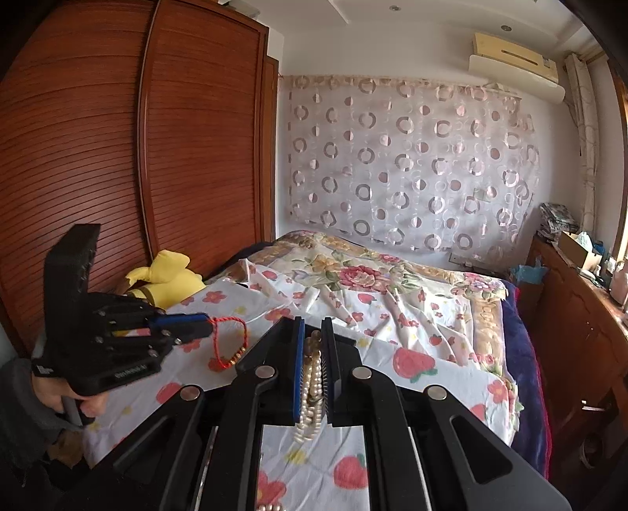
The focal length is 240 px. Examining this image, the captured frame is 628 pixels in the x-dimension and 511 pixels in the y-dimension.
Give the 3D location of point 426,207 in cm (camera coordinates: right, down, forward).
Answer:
(94.6, -47.7, 181.8)

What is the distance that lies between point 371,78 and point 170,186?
5.923ft

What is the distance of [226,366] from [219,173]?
0.993 metres

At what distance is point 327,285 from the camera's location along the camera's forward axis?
108.4 centimetres

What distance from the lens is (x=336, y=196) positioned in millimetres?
2141

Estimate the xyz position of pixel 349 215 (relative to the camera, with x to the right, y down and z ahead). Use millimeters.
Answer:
(329, -447, 2164)

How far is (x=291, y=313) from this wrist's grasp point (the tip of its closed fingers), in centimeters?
36.6

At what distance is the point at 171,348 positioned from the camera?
16.6 cm

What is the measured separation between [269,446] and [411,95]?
86.30 inches

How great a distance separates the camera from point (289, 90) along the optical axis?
6.181 ft

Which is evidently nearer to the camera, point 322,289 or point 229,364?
point 229,364

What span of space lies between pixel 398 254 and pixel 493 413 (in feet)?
6.368

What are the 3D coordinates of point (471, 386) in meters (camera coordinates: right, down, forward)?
(0.266, 0.203, 0.303)

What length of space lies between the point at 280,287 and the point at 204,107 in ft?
2.944

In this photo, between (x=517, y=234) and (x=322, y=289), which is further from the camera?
(x=517, y=234)

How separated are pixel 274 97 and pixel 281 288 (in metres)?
1.926

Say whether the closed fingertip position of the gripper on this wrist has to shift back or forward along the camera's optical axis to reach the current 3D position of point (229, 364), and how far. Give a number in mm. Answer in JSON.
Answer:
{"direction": "forward", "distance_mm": 226}

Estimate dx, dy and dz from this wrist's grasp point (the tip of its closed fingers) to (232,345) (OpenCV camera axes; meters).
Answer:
(-0.145, 0.106, 0.268)

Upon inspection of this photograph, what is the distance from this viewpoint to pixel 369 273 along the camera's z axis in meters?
1.220

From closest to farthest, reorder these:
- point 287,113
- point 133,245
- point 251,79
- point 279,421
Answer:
point 279,421
point 133,245
point 251,79
point 287,113

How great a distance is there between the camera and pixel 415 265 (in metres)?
1.293

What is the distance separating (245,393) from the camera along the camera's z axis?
2.63 inches

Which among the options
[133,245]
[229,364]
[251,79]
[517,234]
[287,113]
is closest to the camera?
[229,364]

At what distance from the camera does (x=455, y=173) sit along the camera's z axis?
62.68 inches

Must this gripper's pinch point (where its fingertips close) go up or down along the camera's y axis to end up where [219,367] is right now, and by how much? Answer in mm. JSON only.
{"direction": "down", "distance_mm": 130}

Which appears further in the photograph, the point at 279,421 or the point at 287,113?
the point at 287,113

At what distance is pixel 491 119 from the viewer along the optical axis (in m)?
1.246
